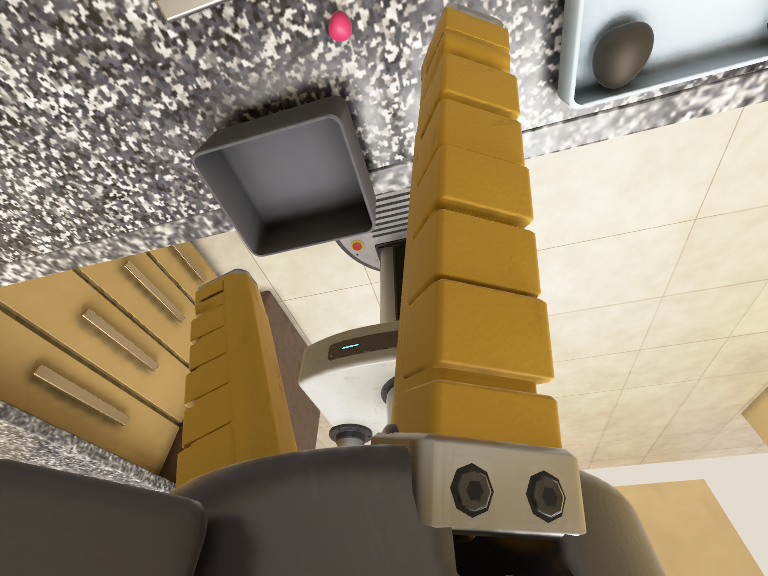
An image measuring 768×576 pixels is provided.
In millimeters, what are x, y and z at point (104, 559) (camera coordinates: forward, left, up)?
(29, 23, -23)

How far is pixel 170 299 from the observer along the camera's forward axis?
1321 millimetres

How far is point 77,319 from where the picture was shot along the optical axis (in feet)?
3.206

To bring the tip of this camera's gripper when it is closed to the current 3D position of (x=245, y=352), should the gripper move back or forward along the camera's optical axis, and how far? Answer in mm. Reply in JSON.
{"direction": "back", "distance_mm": 33}

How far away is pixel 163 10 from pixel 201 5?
0.096 ft

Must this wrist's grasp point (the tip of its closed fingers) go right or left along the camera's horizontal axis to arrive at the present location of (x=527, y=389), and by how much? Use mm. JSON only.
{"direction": "right", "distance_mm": 18}

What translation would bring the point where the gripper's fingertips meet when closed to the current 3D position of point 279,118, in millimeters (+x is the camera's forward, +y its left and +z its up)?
(140, 87, 123)

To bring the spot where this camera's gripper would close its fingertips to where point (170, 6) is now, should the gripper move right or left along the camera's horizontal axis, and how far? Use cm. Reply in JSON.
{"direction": "left", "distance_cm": 15.8}

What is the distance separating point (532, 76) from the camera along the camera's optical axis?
289 millimetres

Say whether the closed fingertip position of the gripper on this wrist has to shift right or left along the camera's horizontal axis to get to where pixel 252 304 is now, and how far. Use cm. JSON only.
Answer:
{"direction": "left", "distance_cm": 4.9}

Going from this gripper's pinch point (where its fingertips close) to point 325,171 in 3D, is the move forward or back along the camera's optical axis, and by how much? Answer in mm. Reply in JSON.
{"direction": "forward", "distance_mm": 197}

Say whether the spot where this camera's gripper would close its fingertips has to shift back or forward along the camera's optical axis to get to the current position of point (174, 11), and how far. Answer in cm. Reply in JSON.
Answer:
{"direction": "forward", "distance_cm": 11.2}

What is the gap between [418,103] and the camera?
303mm

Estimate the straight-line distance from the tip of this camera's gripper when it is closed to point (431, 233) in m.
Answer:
0.088

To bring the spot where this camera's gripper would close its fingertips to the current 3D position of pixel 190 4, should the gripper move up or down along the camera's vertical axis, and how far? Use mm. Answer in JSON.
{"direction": "up", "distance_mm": 191}

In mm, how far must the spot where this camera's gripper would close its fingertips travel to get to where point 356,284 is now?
1564

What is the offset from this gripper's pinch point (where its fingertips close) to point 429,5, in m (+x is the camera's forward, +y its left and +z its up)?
(0.116, -0.033, 0.196)

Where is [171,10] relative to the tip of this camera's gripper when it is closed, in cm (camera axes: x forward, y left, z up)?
(11.2, 15.8, 18.9)
